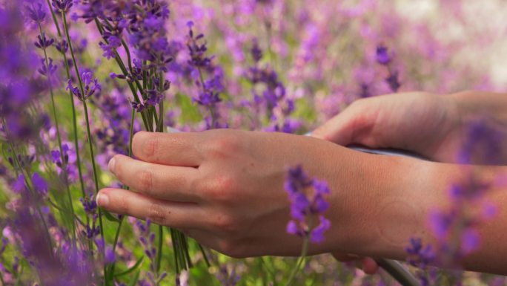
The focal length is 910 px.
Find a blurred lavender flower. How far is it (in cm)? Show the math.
Location: (307, 205)
Edge pixels: (299, 166), (315, 242)
Size in pixels = sqrt((315 - 299)^2 + (242 - 166)^2) = 78 px
True size ≈ 4.3 cm
Distance from the camera = focal length * true size / size in pixels = 910 * 4.3 / 78 = 50.2 cm
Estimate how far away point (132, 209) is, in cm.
61.4
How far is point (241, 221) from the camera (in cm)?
59.2
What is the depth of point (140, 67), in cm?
59.7
